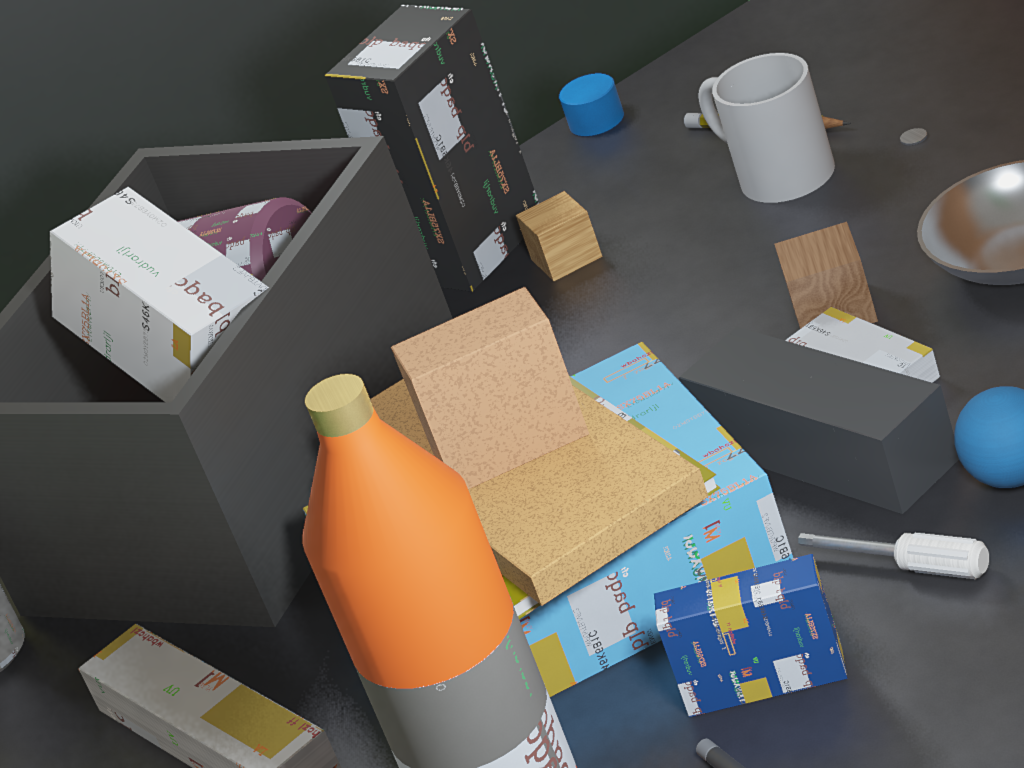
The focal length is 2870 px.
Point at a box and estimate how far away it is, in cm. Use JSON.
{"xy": [750, 635], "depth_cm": 157.8}
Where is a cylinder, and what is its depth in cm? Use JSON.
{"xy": [591, 104], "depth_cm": 217.0}
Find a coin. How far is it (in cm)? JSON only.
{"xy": [913, 136], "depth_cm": 204.1}
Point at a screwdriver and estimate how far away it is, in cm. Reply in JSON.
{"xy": [917, 552], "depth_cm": 163.8}
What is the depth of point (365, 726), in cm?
169.1
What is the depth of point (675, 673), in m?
1.592
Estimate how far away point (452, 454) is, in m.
1.649
